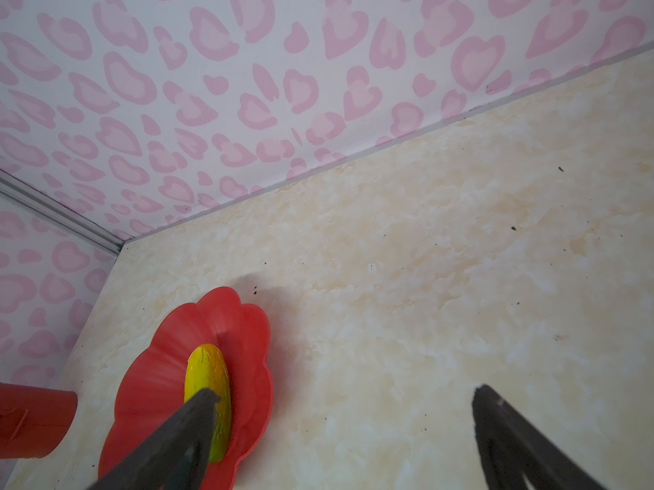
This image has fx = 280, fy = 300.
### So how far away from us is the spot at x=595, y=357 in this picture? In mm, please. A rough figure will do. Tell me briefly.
About 222 millimeters.

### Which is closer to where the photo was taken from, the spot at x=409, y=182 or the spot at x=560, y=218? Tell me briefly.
It's the spot at x=560, y=218.

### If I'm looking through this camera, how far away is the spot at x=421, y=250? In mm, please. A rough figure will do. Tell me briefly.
346 millimeters.

